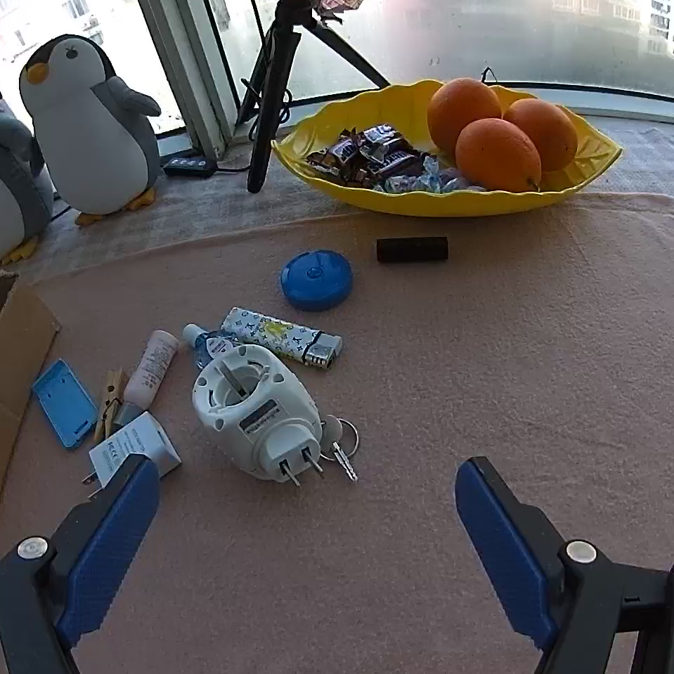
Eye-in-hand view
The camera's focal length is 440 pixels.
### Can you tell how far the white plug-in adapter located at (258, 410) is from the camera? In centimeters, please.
about 20.0 centimeters

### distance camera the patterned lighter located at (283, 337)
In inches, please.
about 10.8 inches

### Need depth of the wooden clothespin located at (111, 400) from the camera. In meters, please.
about 0.269 meters

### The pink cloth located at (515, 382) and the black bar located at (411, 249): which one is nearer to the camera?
the pink cloth

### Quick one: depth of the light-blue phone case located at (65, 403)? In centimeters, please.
about 28.5 centimeters

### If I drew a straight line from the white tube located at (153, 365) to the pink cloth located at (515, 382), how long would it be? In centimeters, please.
about 22.6 centimeters

